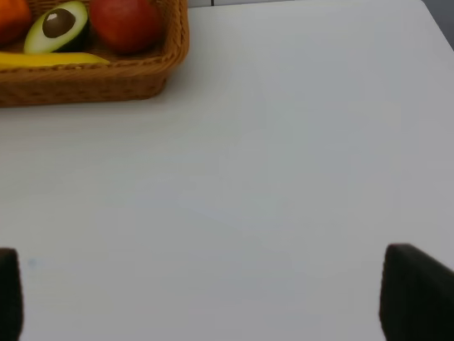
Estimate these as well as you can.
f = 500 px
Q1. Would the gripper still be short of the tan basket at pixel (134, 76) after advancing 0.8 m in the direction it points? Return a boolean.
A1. false

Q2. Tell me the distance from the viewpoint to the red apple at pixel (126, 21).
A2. Depth: 0.534 m.

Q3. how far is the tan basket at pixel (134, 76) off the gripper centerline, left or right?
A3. Best guess: 0.055 m to the left.

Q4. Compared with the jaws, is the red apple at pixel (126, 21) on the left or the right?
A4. From what I can see, left.

